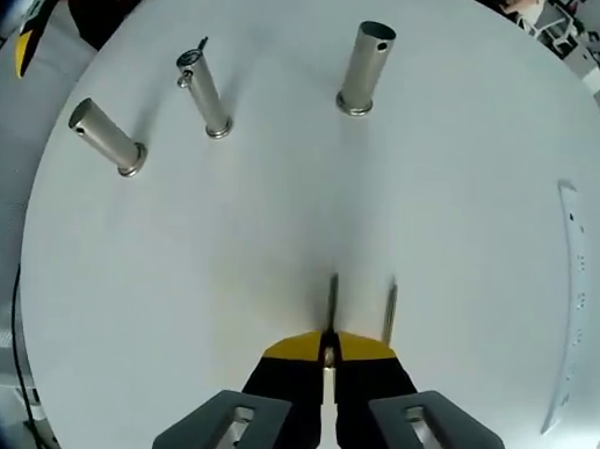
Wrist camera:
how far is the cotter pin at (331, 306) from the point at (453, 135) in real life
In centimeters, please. 15.2
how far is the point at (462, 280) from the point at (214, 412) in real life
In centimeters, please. 15.0
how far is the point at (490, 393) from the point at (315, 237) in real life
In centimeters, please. 17.9
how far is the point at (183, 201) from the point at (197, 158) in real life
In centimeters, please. 2.9
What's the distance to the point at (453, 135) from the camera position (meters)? 0.153
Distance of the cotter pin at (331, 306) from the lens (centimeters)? 12.6
